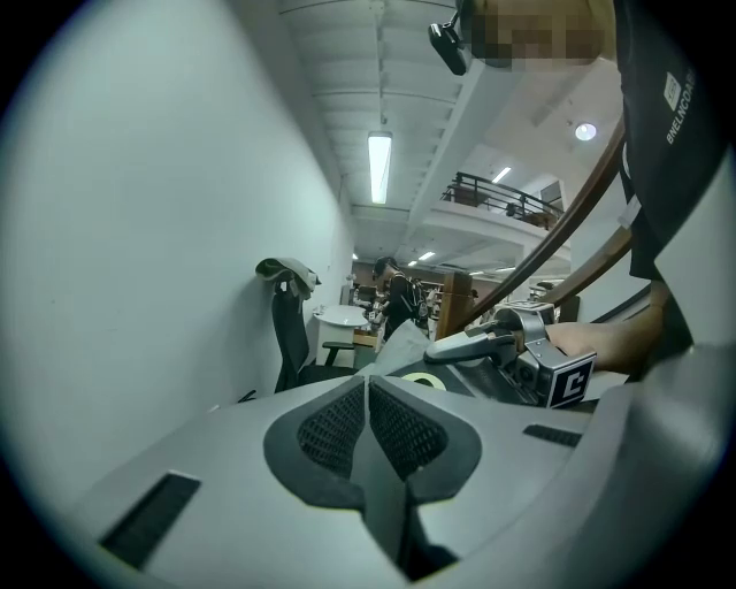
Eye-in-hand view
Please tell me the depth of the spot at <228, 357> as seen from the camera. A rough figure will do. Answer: roughly 724 millimeters
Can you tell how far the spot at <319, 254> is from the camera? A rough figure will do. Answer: roughly 1905 millimeters
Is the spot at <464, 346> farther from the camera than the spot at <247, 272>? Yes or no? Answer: no
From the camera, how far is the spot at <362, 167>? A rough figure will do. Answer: roughly 2015 millimeters
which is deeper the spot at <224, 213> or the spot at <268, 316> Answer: the spot at <268, 316>
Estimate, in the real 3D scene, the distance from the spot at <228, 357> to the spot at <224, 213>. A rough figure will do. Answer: roughly 701 millimeters
